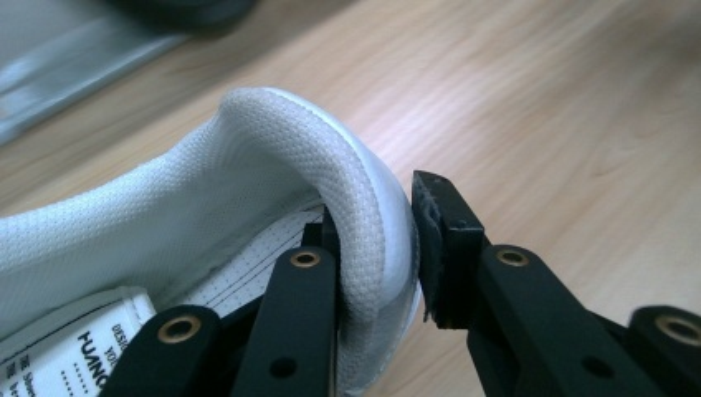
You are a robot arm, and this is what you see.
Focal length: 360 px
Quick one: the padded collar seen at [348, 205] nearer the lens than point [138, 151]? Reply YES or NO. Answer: YES
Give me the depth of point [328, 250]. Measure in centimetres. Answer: approx. 8 cm
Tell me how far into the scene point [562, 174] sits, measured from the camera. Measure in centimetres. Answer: approx. 23 cm
